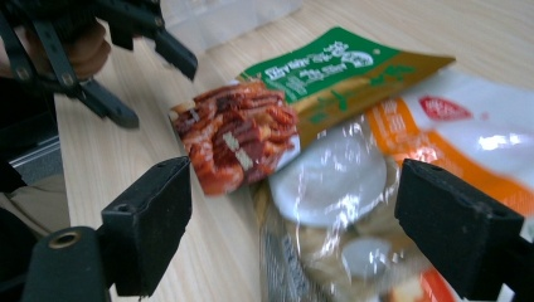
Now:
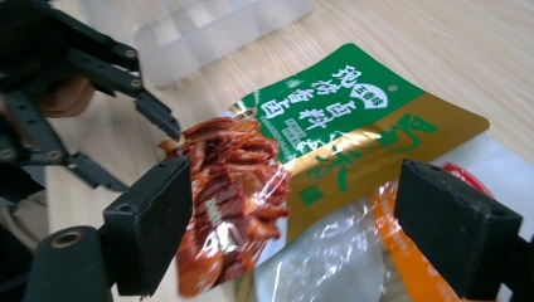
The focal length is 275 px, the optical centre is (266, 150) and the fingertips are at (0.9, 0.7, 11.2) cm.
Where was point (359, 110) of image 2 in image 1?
[350, 68]
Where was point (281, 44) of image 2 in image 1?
[277, 32]
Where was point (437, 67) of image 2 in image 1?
[409, 42]
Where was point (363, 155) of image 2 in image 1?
[358, 92]
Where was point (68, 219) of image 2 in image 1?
[84, 179]
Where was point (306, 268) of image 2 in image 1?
[319, 169]
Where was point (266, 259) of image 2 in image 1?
[283, 166]
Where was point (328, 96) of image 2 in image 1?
[322, 62]
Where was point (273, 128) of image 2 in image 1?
[278, 84]
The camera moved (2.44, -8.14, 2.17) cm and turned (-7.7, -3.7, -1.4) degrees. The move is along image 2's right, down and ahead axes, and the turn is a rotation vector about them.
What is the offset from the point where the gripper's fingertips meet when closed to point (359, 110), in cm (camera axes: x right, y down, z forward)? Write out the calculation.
Match in image 1: (350, 68)
Lens distortion: small
With the camera's turn undone = (350, 68) rotated by (7.7, 3.7, 1.4) degrees = (377, 26)
Shift in y = 26 - 110 = -84 px
Pixels from centre = 26 - 150 = -124 px
Depth = (focal length * move down - pixels from centre * move ahead) / shift = (275 * (-8.14) - (-124) * 2.17) / (-84) = (-2238.5 - (-269.08)) / (-84) = -1969.42 / (-84) = 23.4 cm
Right of the camera = (x - centre x) * depth / focal length = (359 - 266) * 23.4 / 275 = 7.9 cm
Down from the camera = (y - centre y) * depth / focal length = (110 - 150) * 23.4 / 275 = -3.4 cm
From the fingertips = (right, down, depth) - fingertips = (7.9, -3.4, 23.4) - (0.9, 0.7, 11.2) = (7.0, -4.1, 12.2) cm
Would closing now pinch that exact spot? no
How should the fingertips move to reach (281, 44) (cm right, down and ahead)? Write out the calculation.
Match in image 1: (277, 32)
Lens distortion: small
With the camera's turn undone = (277, 32) rotated by (7.7, 3.7, 1.4) degrees = (300, -15)
Shift in y = -15 - 44 = -59 px
Pixels from centre = -15 - 150 = -165 px
Depth = (focal length * move down - pixels from centre * move ahead) / shift = (275 * (-8.14) - (-165) * 2.17) / (-59) = (-2238.5 - (-358.05)) / (-59) = -1880.45 / (-59) = 31.9 cm
Right of the camera = (x - centre x) * depth / focal length = (281 - 266) * 31.9 / 275 = 1.7 cm
Down from the camera = (y - centre y) * depth / focal length = (44 - 150) * 31.9 / 275 = -12.3 cm
From the fingertips = (right, down, depth) - fingertips = (1.7, -12.3, 31.9) - (0.9, 0.7, 11.2) = (0.8, -13.0, 20.7) cm
Would closing now pinch that exact spot? no
